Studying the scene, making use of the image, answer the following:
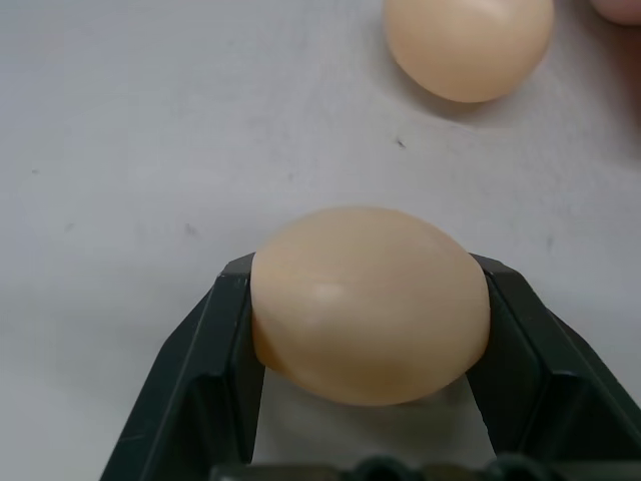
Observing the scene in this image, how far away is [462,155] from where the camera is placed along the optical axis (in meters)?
0.116

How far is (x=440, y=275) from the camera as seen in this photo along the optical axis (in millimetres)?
71

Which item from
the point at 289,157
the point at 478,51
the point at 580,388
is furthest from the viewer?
the point at 289,157

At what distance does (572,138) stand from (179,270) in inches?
4.71

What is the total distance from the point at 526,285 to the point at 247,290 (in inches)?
2.09

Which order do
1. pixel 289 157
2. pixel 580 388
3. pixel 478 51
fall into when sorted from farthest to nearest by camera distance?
1. pixel 289 157
2. pixel 478 51
3. pixel 580 388

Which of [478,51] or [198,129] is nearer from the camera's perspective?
[478,51]

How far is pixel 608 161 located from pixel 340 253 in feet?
0.311

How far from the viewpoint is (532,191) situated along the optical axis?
0.364 ft

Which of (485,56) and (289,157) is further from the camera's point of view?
(289,157)

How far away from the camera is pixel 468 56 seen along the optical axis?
0.321ft

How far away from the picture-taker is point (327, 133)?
0.121m

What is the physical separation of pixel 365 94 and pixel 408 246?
0.072m

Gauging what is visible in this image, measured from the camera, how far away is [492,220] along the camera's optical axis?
0.351 ft

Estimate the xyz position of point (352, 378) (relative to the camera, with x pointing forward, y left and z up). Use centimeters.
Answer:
(6.8, -0.5, -2.3)

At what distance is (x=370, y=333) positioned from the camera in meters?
0.067

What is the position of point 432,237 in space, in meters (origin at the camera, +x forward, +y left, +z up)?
(0.075, -0.021, 0.001)

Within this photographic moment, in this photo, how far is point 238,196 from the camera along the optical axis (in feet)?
0.373

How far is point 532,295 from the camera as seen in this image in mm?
73

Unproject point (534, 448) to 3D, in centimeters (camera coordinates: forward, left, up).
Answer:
(6.6, -3.6, -3.5)

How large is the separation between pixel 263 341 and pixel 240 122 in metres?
0.077

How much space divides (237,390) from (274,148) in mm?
77
